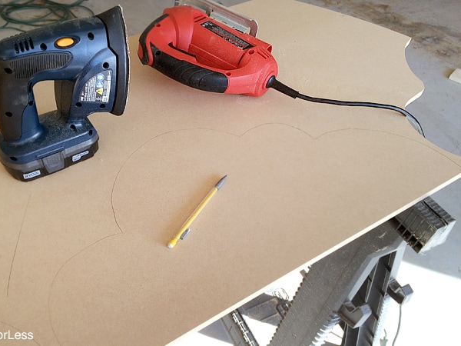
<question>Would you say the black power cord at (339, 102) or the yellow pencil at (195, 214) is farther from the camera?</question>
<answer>The black power cord.</answer>
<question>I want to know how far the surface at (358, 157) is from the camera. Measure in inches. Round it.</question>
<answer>Roughly 35 inches.</answer>
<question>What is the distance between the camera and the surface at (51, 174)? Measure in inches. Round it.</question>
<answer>Roughly 33 inches.</answer>
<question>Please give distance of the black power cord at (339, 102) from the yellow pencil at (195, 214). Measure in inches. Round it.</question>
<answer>Roughly 13 inches.</answer>
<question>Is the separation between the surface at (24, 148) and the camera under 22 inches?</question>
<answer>No.</answer>
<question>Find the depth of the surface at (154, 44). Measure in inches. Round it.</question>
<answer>Roughly 38 inches.</answer>
